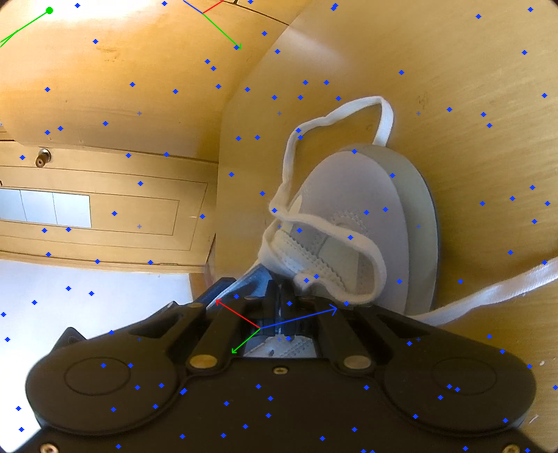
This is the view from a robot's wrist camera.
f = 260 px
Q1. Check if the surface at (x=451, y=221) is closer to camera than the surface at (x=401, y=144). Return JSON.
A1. {"result": true}

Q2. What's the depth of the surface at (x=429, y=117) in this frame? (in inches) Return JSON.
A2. {"result_in": 5.6}

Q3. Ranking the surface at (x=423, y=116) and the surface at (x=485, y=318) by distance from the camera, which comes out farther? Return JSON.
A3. {"result": "surface at (x=423, y=116)"}

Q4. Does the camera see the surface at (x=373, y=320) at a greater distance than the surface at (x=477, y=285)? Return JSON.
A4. {"result": false}

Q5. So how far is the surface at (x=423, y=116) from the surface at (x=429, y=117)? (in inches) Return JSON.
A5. {"result_in": 0.2}

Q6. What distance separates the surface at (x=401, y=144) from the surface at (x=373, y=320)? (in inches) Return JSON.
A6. {"result_in": 5.5}

